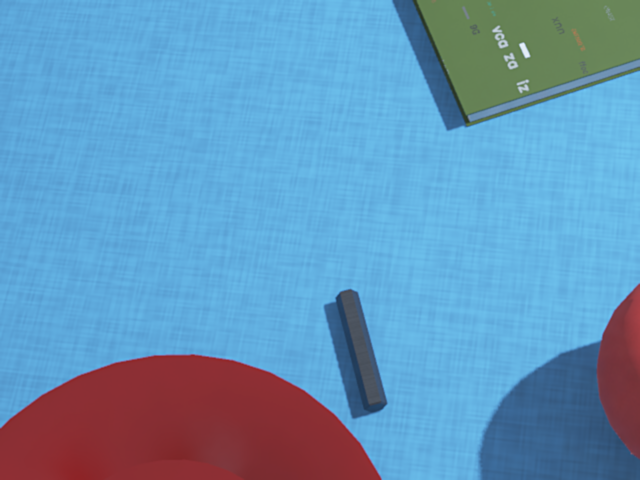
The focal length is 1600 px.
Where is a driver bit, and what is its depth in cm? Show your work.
Location: (361, 351)
Edge pixels: (344, 290), (377, 410)
Size in the image = sqrt((377 - 344)^2 + (410 - 290)^2) = 124 px
Real size ≈ 5.0 cm
Distance from the camera = focal length * real size / size in the image = 1600 * 5.0 / 124 = 64.5 cm
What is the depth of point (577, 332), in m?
0.611
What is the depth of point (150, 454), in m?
0.601
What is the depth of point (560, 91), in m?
0.661
